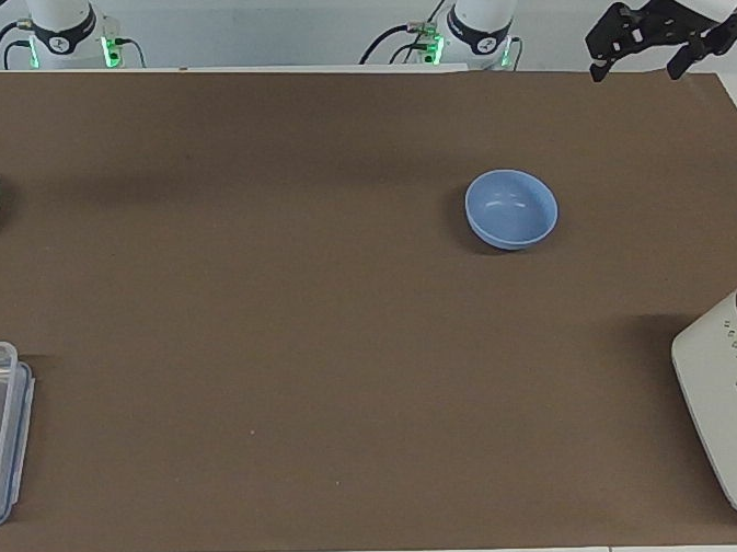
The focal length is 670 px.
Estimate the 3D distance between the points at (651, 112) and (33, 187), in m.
1.083
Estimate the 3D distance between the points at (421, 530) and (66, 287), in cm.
57.7
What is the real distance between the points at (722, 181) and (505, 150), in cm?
36.0
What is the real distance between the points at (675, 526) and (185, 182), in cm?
80.9
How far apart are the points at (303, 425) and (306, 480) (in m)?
0.068
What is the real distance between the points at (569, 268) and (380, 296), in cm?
29.5
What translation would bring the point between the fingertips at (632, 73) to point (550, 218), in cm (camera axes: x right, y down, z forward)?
1.0, 17.1, 25.3
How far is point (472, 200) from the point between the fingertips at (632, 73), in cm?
33.2
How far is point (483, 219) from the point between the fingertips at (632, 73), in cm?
34.7
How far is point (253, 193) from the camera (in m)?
1.085
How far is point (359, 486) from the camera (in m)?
0.830
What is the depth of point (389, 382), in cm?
90.8
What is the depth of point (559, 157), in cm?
113.9
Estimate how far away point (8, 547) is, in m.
0.782
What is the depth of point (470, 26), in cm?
129.8
